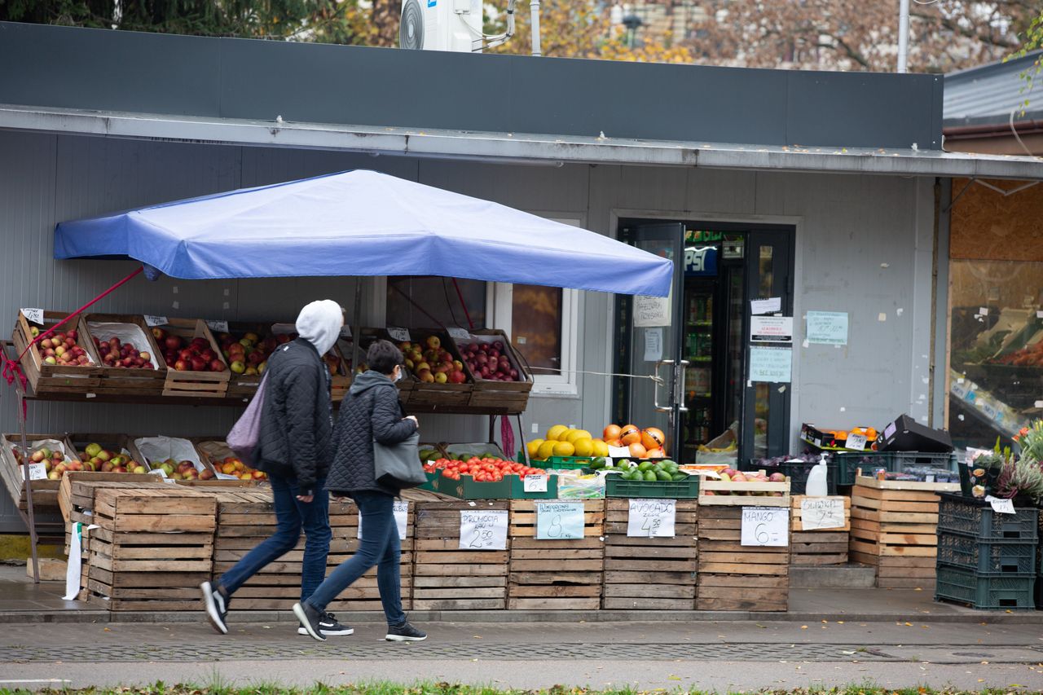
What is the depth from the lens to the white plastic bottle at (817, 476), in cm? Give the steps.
Edge pixels: (821, 457), (821, 496)
Actual size across the line of sight: about 31.8 cm
Apparent size = 496 - 457 = 39 px
Focal length: about 2690 px
Depth = focal length * actual size / apparent size = 2690 * 31.8 / 39 = 2193.4 cm
